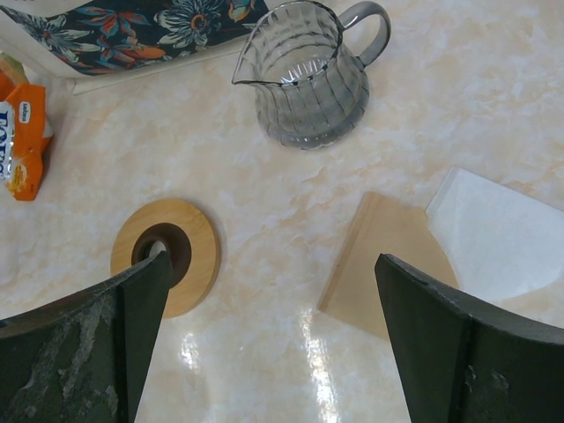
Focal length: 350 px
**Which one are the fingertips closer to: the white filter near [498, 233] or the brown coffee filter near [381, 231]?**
the brown coffee filter

